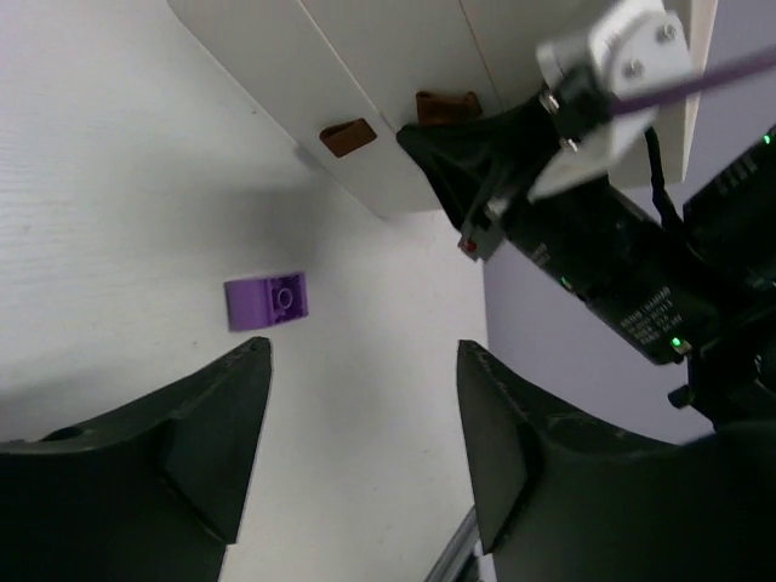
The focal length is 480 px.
Can you estimate how long the small purple plastic brick is? Answer in a sentence.
It comes to about 0.054 m.

Could a parallel gripper set to 0.02 m close around the small purple plastic brick?
nope

